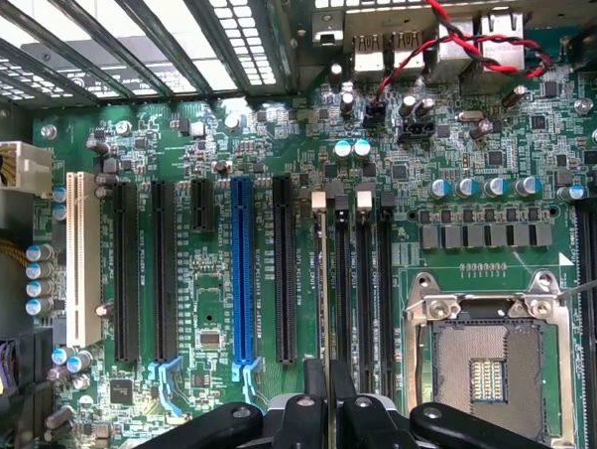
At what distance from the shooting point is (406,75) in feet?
0.625

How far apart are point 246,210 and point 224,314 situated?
5.4 centimetres

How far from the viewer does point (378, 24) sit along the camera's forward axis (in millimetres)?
170

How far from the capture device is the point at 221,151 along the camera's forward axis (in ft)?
0.659

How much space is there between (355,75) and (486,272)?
0.373ft

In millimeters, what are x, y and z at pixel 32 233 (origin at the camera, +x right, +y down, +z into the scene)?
(-143, 5, 206)

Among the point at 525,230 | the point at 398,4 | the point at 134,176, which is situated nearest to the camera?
the point at 398,4

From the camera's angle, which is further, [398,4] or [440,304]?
[440,304]

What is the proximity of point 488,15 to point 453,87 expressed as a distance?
0.120 ft

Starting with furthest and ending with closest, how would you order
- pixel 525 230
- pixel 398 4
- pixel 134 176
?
pixel 134 176
pixel 525 230
pixel 398 4

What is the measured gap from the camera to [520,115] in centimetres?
19.0

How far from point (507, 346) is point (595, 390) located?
0.145 ft

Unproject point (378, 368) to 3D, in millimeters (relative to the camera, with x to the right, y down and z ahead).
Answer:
(39, 70, 189)

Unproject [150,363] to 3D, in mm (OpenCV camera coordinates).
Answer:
(-76, 71, 199)

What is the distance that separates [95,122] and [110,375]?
13.4 centimetres

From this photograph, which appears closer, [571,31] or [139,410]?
[571,31]

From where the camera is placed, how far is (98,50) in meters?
0.155

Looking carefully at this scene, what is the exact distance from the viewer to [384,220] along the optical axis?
185 mm

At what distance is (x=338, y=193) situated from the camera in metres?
0.193

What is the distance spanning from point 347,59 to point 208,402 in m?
0.186

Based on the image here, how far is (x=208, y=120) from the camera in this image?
20.2 centimetres

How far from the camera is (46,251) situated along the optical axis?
20.0cm
